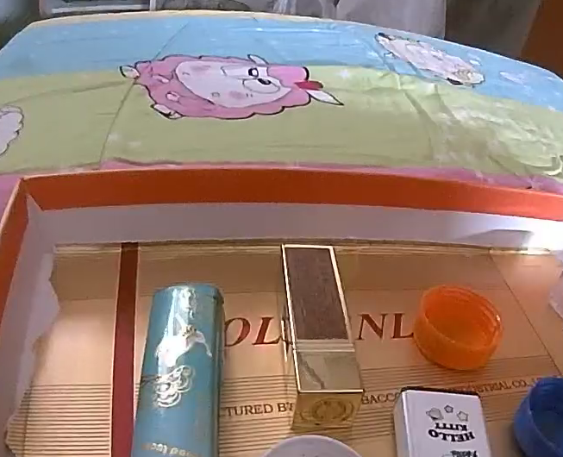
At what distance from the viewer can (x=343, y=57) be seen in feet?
1.28

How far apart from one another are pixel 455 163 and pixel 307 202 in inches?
5.04

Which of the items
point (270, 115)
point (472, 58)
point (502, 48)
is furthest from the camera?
point (502, 48)

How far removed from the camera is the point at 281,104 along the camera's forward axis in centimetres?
30.7

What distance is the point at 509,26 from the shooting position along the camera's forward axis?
1.31m

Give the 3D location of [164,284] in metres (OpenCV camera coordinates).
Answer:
(-0.039, 0.018, 0.175)

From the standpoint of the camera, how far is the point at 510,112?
37.0 centimetres

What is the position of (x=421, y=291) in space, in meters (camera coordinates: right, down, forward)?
(0.051, 0.022, 0.189)

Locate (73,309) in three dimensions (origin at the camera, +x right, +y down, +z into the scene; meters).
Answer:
(-0.068, 0.024, 0.162)

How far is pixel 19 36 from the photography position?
1.287 feet

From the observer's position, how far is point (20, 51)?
359 millimetres

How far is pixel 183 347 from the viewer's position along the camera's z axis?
0.14 meters

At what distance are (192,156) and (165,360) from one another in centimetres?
13.4

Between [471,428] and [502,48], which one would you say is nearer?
[471,428]

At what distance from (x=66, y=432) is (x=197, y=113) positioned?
0.652ft

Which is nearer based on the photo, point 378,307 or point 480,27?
point 378,307

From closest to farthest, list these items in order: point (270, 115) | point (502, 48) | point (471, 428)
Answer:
point (471, 428)
point (270, 115)
point (502, 48)

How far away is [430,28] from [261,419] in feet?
4.32

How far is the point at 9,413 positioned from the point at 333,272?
0.10 meters

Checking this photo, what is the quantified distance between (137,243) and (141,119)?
10.9 centimetres

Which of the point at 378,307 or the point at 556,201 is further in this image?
the point at 556,201

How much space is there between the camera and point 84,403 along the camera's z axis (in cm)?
13.3

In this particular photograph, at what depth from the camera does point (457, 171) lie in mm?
274
